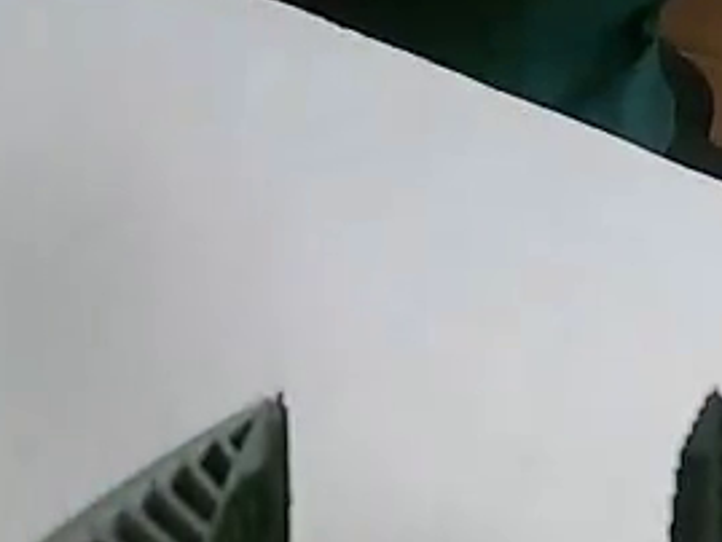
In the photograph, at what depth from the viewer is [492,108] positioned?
1.736 feet

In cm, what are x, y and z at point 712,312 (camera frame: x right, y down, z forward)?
(13.9, 1.6, 48.5)

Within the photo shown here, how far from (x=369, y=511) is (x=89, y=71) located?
0.22 meters

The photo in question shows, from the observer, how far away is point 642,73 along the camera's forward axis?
101.9 centimetres

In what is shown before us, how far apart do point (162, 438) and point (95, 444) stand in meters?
0.02

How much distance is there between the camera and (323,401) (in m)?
0.43

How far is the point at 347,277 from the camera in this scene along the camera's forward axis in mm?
462

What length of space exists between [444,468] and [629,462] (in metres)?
0.07

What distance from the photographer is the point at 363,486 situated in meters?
0.42

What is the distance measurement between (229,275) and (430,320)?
3.05 inches

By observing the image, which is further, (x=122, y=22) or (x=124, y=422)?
(x=122, y=22)

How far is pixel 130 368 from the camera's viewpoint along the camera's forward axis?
0.42m

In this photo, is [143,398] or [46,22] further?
[46,22]

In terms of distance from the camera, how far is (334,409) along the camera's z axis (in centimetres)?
43.0

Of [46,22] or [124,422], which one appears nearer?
[124,422]

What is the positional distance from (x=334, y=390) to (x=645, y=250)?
15.0 centimetres

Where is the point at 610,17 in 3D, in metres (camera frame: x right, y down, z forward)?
(0.202, -0.205, 0.969)

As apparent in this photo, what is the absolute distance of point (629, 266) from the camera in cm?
49.1

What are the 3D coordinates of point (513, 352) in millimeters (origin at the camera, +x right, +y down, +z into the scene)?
(57, 30, 458)

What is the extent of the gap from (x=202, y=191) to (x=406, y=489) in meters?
0.14

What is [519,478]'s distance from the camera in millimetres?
429
